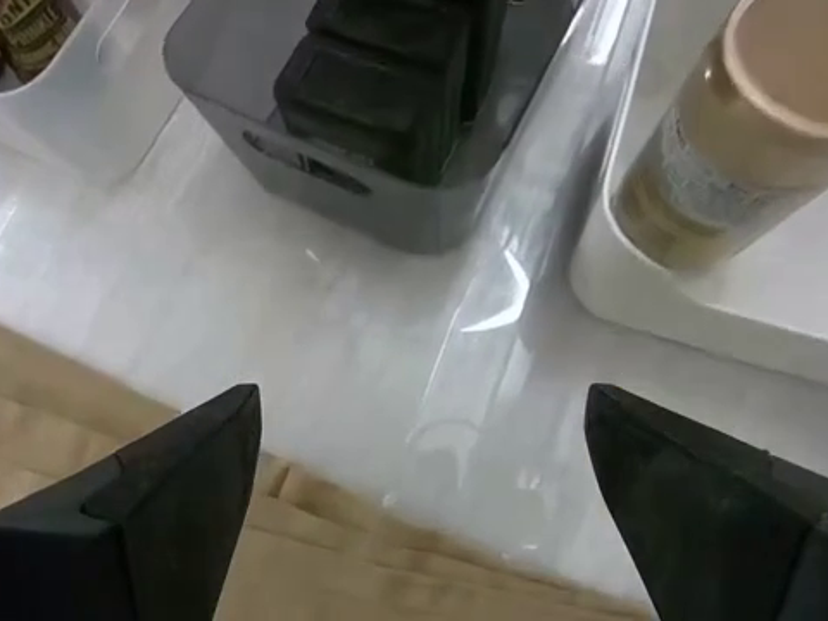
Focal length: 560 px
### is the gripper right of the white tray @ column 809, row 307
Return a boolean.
False

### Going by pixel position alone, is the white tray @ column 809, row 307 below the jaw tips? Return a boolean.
False.

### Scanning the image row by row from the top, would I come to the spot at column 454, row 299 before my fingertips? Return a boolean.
True.

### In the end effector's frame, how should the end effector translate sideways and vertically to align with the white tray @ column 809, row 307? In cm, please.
Right: 18.3 centimetres and down: 2.6 centimetres.

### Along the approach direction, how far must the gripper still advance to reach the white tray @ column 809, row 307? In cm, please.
13.8 centimetres.

